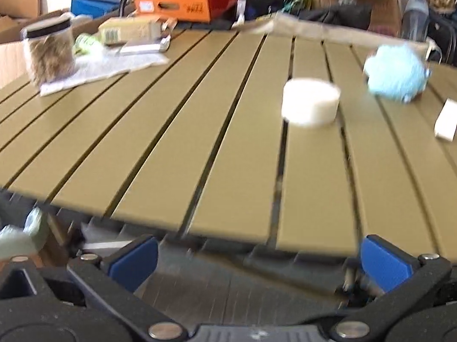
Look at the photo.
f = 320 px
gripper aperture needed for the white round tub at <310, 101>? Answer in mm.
Around 60 millimetres.
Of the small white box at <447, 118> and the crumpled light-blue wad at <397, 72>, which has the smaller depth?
The small white box.
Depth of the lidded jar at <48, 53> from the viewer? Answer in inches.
Around 15.4 inches.
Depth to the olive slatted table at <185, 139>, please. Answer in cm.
Around 29.8 centimetres.
